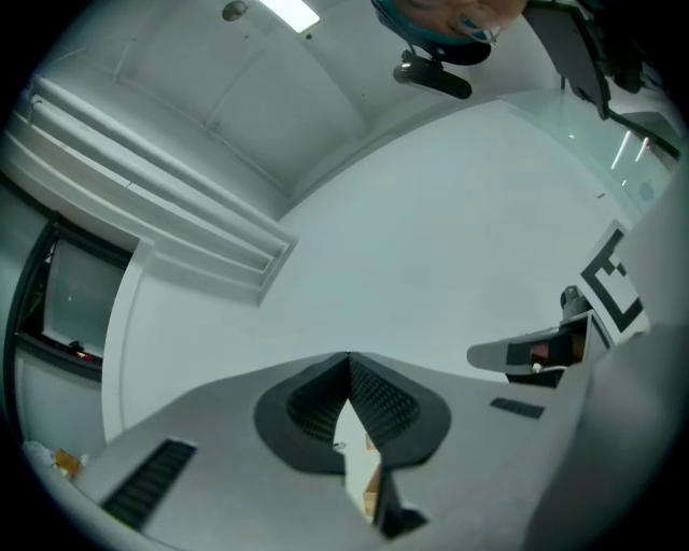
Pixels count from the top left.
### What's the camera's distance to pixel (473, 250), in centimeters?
~50.9cm

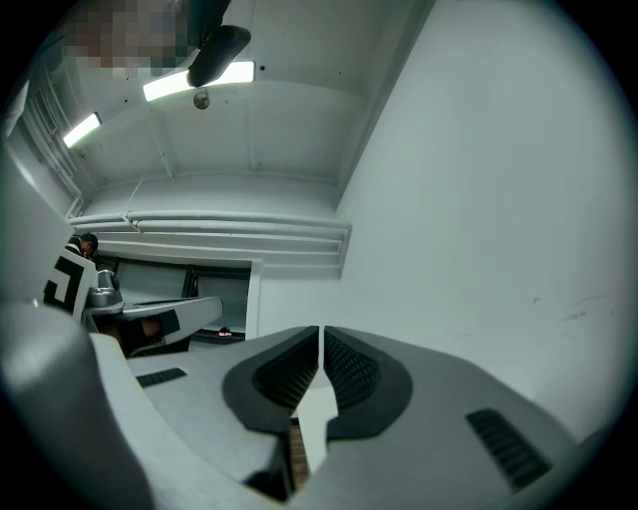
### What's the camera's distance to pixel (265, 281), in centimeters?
~145.4cm

